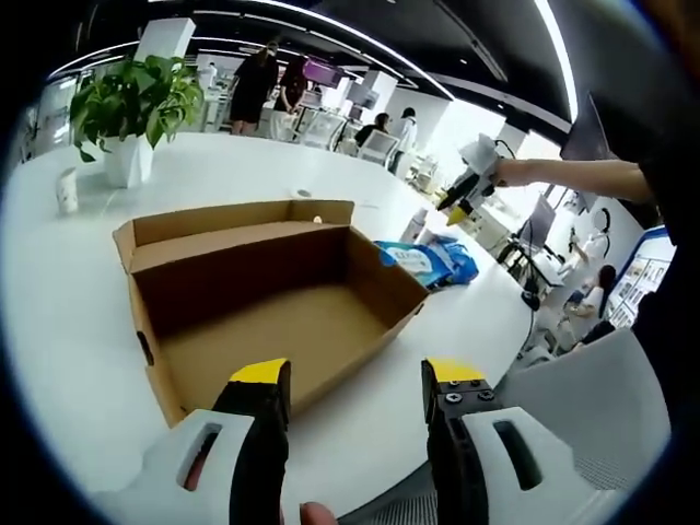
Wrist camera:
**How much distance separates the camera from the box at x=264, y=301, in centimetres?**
28 cm

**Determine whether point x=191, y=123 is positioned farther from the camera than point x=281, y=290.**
Yep

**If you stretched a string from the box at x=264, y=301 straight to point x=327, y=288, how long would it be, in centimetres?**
10 cm

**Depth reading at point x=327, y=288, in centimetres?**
34 cm

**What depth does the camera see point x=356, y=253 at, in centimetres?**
33 cm

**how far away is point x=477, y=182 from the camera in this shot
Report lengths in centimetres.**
42 cm

